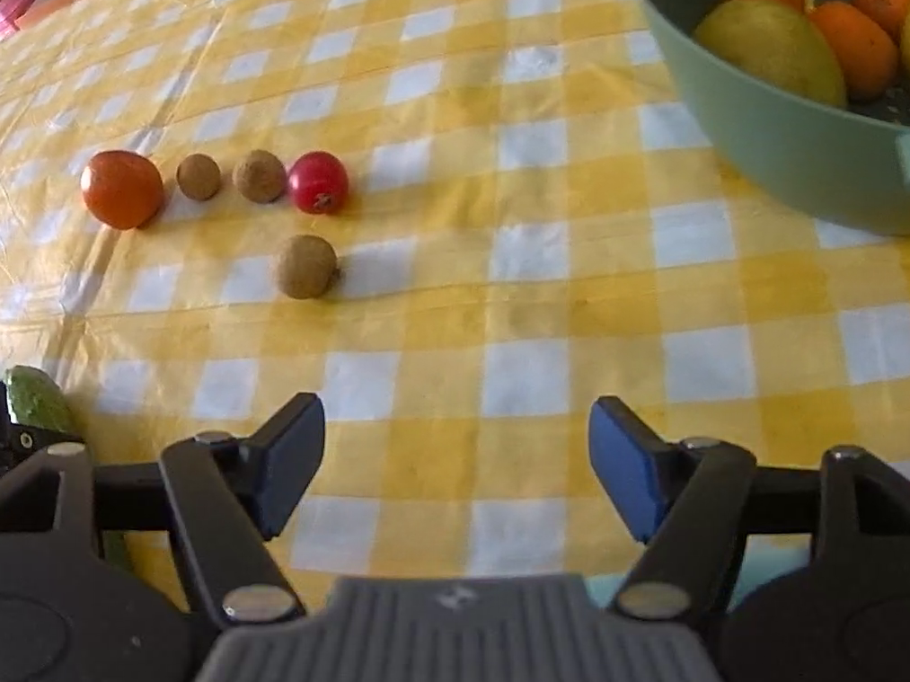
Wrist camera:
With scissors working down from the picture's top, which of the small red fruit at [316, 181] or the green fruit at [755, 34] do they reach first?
the green fruit
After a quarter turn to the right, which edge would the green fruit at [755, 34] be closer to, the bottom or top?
bottom
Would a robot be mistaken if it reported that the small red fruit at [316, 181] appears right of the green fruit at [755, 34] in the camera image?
yes
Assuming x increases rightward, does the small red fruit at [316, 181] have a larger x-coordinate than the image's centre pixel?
no
